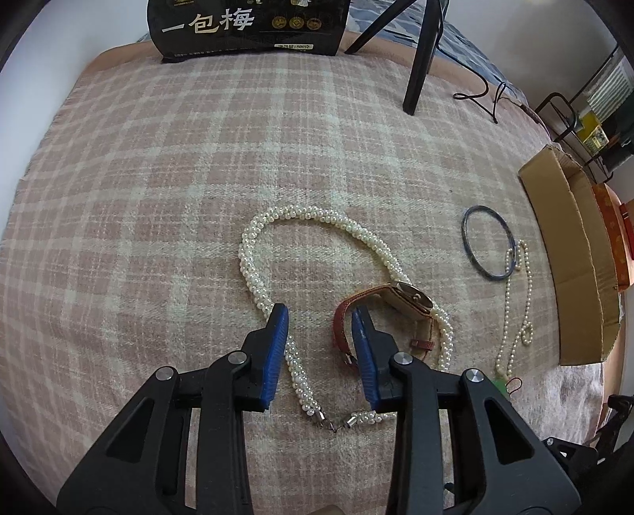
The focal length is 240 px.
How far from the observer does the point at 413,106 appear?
0.707 feet

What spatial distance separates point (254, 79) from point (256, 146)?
101 mm

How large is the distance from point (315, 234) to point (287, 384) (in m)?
0.091

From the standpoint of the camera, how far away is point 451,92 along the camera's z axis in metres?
0.255

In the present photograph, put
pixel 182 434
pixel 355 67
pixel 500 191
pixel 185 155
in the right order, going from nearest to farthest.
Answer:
pixel 182 434, pixel 185 155, pixel 500 191, pixel 355 67

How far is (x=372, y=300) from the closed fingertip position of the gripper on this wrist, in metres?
0.036

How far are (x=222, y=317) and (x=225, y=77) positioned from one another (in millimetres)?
227

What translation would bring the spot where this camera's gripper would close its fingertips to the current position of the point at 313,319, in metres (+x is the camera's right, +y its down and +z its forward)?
(-0.002, 0.005, 0.004)

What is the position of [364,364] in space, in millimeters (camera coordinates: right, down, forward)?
(17, 42, 82)

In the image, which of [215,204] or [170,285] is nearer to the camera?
[170,285]

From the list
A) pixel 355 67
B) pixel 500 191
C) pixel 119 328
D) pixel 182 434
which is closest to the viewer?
pixel 182 434

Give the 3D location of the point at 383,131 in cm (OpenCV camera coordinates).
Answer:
(5.9, -10.5, 19.4)

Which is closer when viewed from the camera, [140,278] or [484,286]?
[140,278]

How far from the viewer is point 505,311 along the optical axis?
0.511 feet

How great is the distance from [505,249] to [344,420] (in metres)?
0.196

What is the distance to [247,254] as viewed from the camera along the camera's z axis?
136 mm

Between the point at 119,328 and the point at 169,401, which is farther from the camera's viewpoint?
the point at 119,328

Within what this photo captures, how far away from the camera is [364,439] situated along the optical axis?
0.113 metres

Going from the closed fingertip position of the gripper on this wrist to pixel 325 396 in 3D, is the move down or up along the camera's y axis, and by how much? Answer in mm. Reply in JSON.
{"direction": "down", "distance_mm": 48}

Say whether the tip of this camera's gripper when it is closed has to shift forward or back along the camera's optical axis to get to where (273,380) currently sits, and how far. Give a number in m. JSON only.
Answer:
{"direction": "back", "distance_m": 0.058}

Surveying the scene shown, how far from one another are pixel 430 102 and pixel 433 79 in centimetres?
8.3

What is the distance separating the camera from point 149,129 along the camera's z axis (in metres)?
0.157

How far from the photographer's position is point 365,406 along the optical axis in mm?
121

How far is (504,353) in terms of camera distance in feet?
0.472

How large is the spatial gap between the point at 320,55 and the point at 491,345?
1.152ft

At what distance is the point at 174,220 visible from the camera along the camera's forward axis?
137 millimetres

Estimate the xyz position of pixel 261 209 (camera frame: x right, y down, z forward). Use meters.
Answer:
(-0.035, -0.026, 0.151)
